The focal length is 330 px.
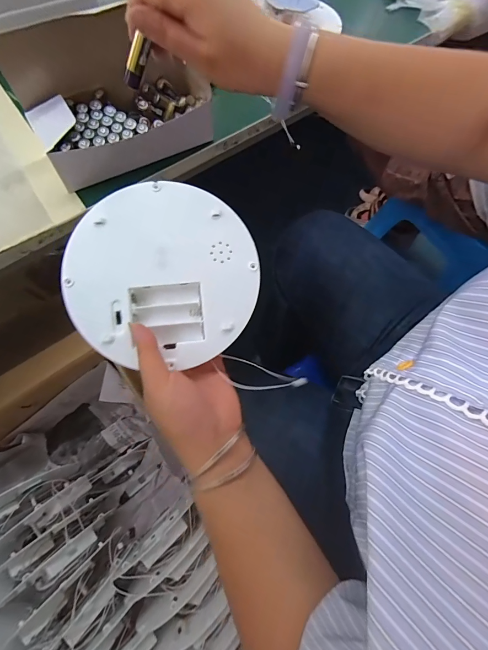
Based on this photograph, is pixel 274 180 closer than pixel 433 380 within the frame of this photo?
No

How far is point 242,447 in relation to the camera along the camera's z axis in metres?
0.253

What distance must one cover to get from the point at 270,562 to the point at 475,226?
2.306 ft

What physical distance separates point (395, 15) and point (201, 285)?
0.551 m

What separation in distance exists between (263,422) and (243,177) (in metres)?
0.491

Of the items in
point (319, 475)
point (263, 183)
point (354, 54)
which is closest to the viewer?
point (354, 54)

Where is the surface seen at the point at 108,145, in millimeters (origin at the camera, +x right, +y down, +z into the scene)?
(-131, -174, 303)

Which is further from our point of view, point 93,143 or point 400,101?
point 93,143

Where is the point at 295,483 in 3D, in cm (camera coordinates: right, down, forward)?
(5.8, 17.8, 38.4)

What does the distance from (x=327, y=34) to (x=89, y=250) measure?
9.56 inches

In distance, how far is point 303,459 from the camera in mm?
407

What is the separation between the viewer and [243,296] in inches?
10.46

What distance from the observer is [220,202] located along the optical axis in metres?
0.265

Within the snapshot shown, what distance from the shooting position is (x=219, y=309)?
26.5 cm

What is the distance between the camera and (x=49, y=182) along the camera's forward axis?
1.108ft

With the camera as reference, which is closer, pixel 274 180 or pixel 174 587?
pixel 174 587

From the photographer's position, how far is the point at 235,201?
26.90 inches

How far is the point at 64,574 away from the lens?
418 millimetres

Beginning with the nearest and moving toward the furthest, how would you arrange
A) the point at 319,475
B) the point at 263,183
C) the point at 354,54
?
the point at 354,54
the point at 319,475
the point at 263,183

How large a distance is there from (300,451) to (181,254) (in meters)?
0.287

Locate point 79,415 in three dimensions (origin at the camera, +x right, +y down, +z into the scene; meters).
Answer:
(-0.269, 0.146, 0.540)

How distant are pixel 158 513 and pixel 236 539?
1.101 ft

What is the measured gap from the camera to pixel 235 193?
26.56 inches
